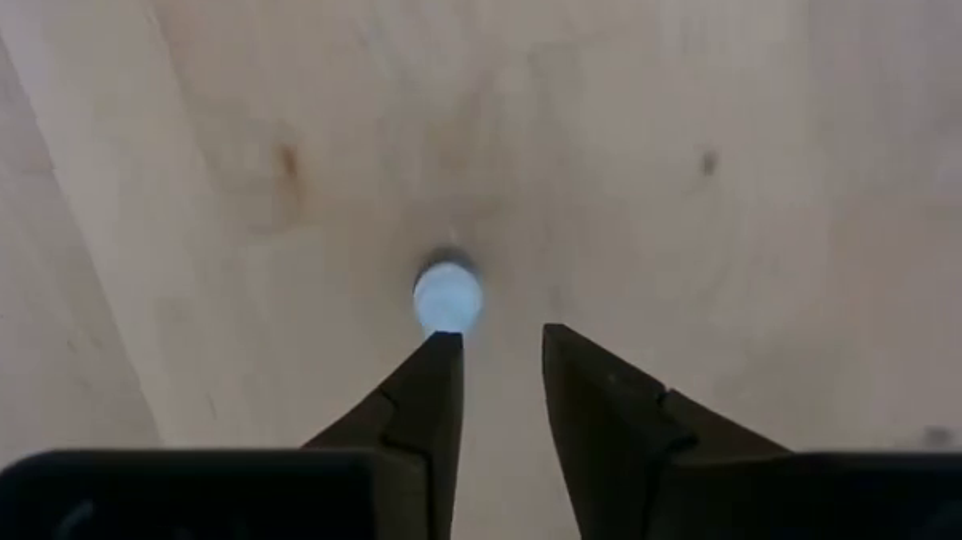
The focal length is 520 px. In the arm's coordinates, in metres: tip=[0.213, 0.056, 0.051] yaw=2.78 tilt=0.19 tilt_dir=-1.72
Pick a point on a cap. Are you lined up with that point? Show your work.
Cap: pixel (449, 297)
Where the gripper would land: (494, 285)
Offset right in the picture ≈ -0.012 m
Offset up in the picture ≈ 0.002 m
Picture right, in the arm's axes = (cos(yaw), sin(yaw)) = (cos(2.78), sin(2.78)) = (-0.935, 0.354)
Picture up, in the arm's axes = (-sin(yaw), cos(yaw)) = (-0.354, -0.935)
Move = offset right × picture right + offset up × picture up = -0.012 × (-0.935, 0.354) + 0.002 × (-0.354, -0.935) = (0.011, -0.006) m
Target = tip + move = (0.213, 0.056) + (0.011, -0.006) = (0.224, 0.050) m
Distance to move = √(0.011² + (-0.006)²) = 0.013 m
Lined up (within 0.02 m)? 0.013 < 0.02, so yes
